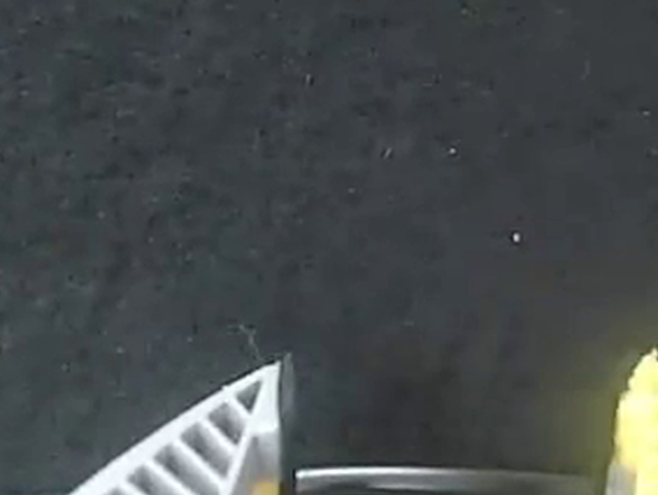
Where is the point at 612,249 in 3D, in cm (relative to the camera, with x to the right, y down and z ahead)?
(4.7, 0.0, 17.3)

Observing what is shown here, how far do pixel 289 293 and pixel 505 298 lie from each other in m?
0.034

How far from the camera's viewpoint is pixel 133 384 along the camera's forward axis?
15.5cm

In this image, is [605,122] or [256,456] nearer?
[256,456]

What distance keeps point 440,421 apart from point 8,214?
7.2cm

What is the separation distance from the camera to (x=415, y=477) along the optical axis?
0.499 feet

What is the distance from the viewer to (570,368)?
0.537 feet

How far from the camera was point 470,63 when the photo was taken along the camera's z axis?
183mm

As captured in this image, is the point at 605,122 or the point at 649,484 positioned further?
the point at 605,122

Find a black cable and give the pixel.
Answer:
(438, 489)

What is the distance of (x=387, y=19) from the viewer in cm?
18.4

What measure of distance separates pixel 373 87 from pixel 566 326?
2.03 inches

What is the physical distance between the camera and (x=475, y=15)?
18.7 centimetres

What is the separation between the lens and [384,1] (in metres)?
0.186

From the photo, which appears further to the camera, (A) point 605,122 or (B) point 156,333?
(A) point 605,122

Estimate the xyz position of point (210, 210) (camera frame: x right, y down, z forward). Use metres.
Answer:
(-0.018, -0.006, 0.166)

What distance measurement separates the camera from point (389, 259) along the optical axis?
0.167 metres
